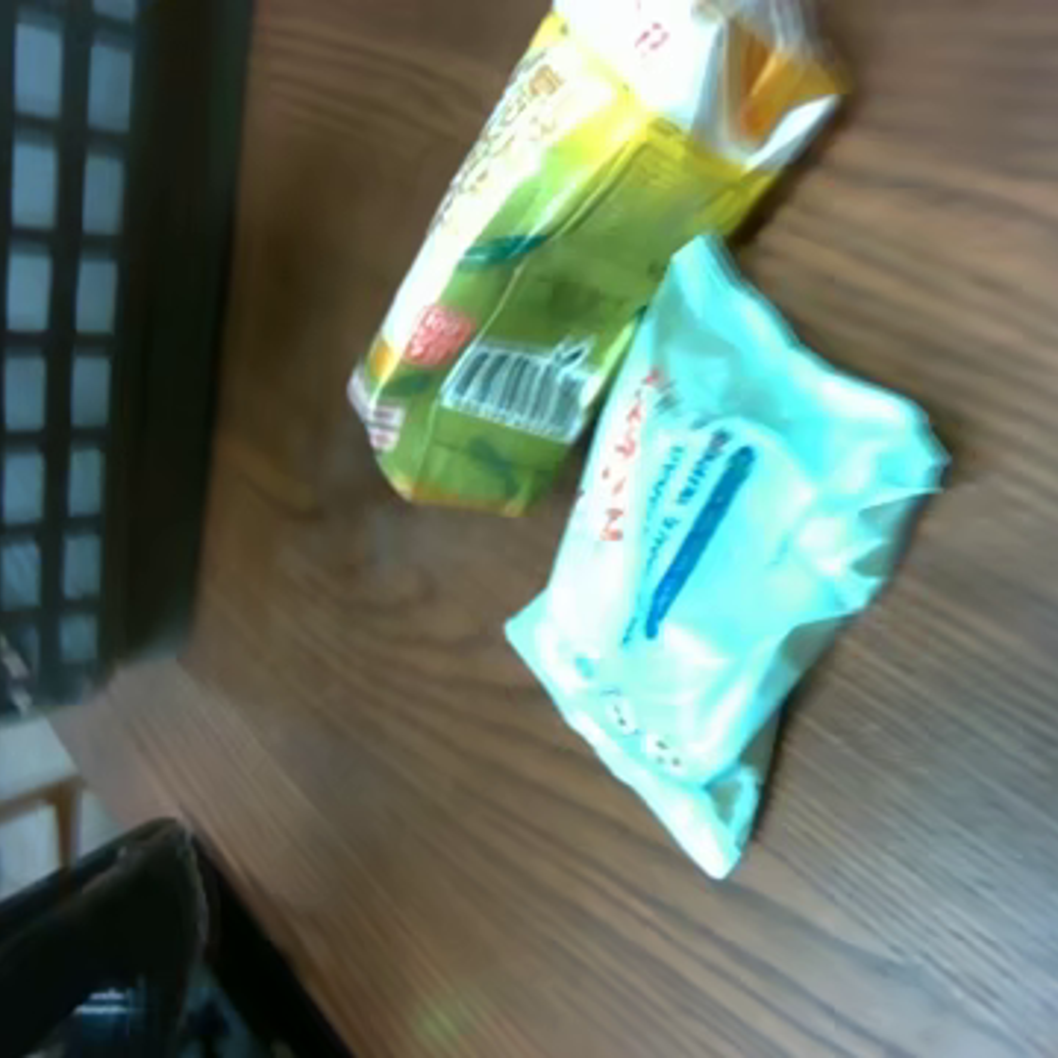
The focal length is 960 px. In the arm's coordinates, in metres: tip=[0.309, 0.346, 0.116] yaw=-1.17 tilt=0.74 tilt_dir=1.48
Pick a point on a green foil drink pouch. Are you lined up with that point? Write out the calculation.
Green foil drink pouch: at (668, 98)
Spot straight below the gripper: (1031, 652)
Offset right in the picture ≈ -0.057 m
Offset up in the picture ≈ 0.106 m
Picture right, in the arm's axes = (cos(yaw), sin(yaw)) = (cos(-1.17), sin(-1.17)) = (0.390, -0.921)
Picture up, in the arm's axes = (-sin(yaw), cos(yaw)) = (0.921, 0.390)
Move = offset right × picture right + offset up × picture up = -0.057 × (0.390, -0.921) + 0.106 × (0.921, 0.390) = (0.075, 0.094) m
New position = tip + move = (0.309, 0.346) + (0.075, 0.094) = (0.384, 0.440) m
Length of the move = √(0.075² + 0.094²) = 0.120 m
Lined up (within 0.02 m)? 0.120 ≥ 0.02, so no
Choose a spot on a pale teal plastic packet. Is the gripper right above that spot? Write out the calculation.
Pale teal plastic packet: at (768, 465)
Spot straight below the gripper: (1031, 652)
Offset right in the picture ≈ -0.045 m
Offset up in the picture ≈ 0.037 m
Picture right, in the arm's axes = (cos(yaw), sin(yaw)) = (cos(-1.17), sin(-1.17)) = (0.390, -0.921)
Picture up, in the arm's axes = (-sin(yaw), cos(yaw)) = (0.921, 0.390)
Move = offset right × picture right + offset up × picture up = -0.045 × (0.390, -0.921) + 0.037 × (0.921, 0.390) = (0.017, 0.056) m
New position = tip + move = (0.309, 0.346) + (0.017, 0.056) = (0.326, 0.402) m
Length of the move = √(0.017² + 0.056²) = 0.059 m
Lined up (within 0.02 m)? 0.059 ≥ 0.02, so no
